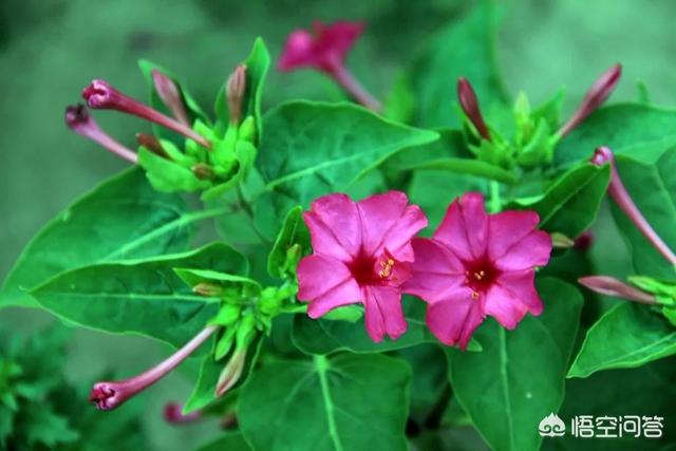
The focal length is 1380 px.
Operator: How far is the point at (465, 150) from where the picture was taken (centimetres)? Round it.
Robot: The depth is 36 cm.
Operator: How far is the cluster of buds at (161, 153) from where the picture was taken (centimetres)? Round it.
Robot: The depth is 34 cm.
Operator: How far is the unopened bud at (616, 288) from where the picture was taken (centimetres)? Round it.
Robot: The depth is 32 cm.
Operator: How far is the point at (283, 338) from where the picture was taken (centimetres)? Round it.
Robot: The depth is 36 cm.
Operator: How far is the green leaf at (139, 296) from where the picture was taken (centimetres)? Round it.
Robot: The depth is 32 cm.
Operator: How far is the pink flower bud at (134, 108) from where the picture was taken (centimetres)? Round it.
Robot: The depth is 33 cm.
